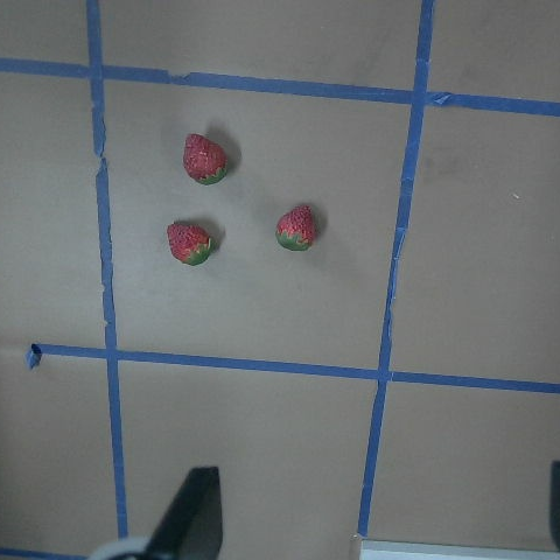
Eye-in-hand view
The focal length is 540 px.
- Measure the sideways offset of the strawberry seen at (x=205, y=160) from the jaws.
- For the strawberry seen at (x=205, y=160): 11.3 centimetres to the left.
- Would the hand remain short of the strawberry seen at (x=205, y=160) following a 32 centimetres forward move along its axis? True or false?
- False.
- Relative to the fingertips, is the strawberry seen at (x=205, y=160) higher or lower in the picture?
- In the picture, the strawberry seen at (x=205, y=160) appears higher than the fingertips.
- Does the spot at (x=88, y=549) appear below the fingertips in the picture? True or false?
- True.
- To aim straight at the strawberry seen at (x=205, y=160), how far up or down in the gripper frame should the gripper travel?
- You need 12.1 centimetres up.
